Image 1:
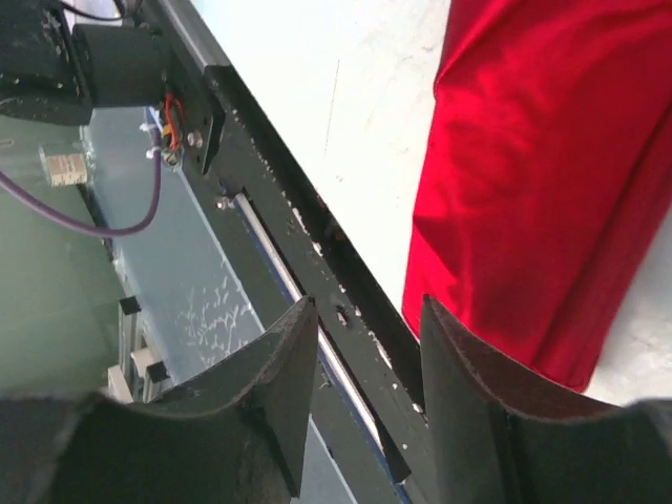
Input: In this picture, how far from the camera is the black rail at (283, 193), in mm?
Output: 304 mm.
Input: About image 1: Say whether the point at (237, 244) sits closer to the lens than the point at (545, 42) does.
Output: No.
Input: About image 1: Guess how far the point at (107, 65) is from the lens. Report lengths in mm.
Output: 354 mm.
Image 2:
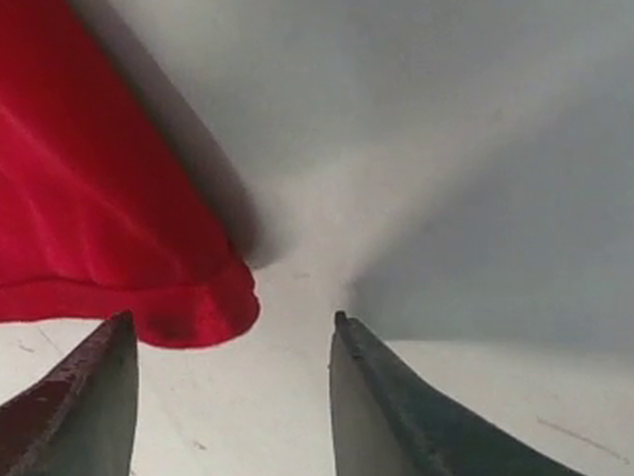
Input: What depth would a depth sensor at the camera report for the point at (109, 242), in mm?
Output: 146 mm.
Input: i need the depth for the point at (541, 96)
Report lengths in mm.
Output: 100 mm.
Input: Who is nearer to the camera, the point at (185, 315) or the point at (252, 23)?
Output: The point at (252, 23).
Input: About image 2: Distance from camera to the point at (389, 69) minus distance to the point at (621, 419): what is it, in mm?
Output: -26 mm.
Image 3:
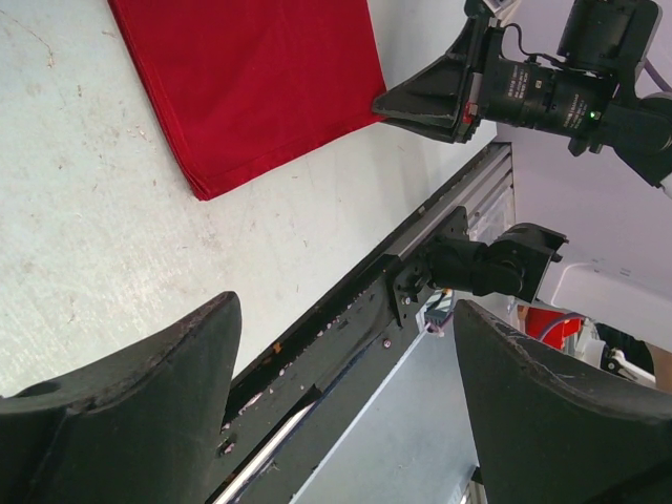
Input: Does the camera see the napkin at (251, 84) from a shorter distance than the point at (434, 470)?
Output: Yes.
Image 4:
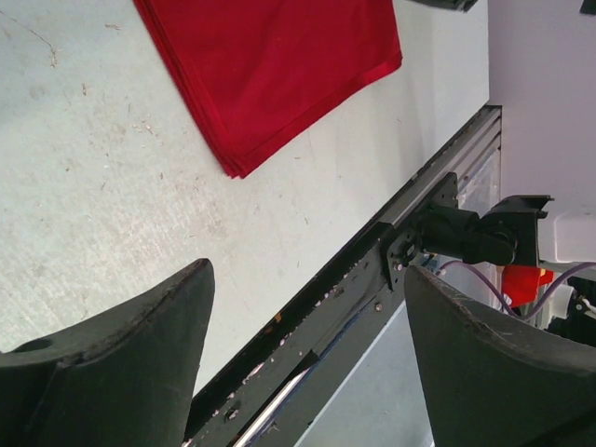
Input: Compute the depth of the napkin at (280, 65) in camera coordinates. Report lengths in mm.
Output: 303 mm.
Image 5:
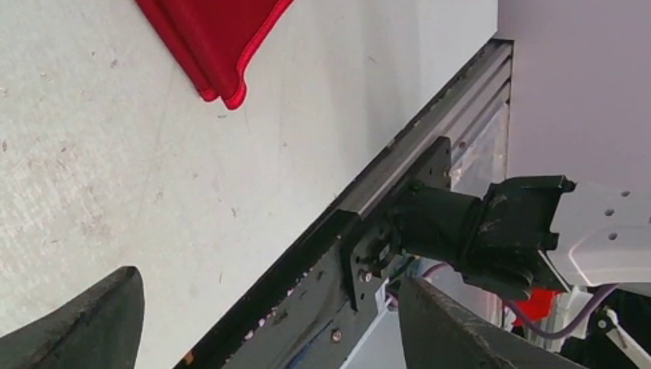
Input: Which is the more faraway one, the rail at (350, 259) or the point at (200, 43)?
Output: The rail at (350, 259).
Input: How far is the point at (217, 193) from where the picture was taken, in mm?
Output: 319 mm.
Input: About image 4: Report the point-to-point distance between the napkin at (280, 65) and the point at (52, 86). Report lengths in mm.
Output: 157 mm.
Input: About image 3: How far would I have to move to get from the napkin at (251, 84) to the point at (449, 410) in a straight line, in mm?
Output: 556 mm.
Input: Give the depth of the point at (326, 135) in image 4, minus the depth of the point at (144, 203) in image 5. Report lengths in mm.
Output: 87 mm.
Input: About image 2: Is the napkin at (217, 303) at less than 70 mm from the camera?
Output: No.
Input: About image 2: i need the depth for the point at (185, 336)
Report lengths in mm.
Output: 153 mm.
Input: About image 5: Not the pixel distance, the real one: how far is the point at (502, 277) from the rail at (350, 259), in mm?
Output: 116 mm.
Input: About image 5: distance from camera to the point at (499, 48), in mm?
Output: 699 mm.
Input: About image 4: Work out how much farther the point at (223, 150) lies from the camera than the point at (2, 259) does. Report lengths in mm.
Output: 78 mm.
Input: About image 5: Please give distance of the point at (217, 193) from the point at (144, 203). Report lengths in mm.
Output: 53 mm.
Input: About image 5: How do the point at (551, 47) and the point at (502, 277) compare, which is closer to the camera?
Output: The point at (502, 277).
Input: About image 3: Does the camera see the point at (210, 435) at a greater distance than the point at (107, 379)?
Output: Yes.
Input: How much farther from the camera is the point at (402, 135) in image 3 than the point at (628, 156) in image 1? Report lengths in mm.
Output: 370 mm.
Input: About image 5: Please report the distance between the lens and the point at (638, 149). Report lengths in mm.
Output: 711 mm.
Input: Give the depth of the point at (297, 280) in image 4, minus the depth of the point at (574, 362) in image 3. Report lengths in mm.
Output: 279 mm.
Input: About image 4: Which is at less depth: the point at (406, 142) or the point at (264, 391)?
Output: The point at (264, 391).
